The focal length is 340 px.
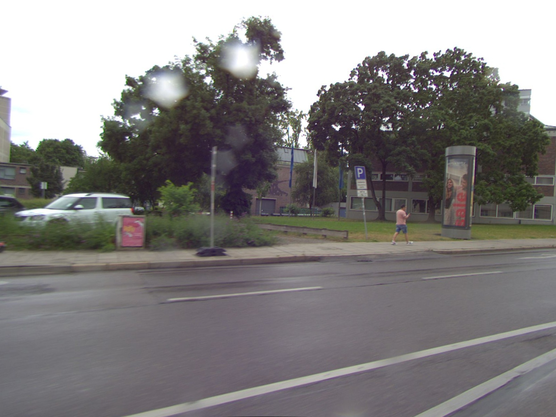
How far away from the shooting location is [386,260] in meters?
10.9

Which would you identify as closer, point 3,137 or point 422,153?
point 422,153

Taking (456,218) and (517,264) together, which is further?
(456,218)

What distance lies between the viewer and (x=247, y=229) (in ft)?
40.6

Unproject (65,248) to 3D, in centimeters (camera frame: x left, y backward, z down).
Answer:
(615, -967, 110)

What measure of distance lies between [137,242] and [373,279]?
23.3ft

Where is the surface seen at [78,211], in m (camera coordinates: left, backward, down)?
(7.07, -11.86, 0.11)

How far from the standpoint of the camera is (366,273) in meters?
8.53

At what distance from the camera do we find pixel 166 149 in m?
20.3

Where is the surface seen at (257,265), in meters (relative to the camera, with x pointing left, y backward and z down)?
(0.60, -9.92, 1.59)

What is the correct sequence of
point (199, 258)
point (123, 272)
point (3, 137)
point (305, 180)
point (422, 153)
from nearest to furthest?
point (123, 272), point (199, 258), point (422, 153), point (305, 180), point (3, 137)

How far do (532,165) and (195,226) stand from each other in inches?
1370

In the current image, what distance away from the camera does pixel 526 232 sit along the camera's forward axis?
21.4 metres

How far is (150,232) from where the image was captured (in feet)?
36.2

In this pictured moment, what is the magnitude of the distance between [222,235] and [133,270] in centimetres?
421

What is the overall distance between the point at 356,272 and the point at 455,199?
41.7 ft

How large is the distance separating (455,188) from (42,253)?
18616mm

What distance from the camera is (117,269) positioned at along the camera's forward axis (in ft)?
26.7

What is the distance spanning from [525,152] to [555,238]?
1565 cm

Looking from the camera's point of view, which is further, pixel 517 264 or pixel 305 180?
pixel 305 180

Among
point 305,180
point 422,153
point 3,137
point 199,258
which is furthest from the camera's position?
point 3,137

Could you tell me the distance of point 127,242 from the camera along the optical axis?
34.0ft

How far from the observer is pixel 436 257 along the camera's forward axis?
11.8 metres
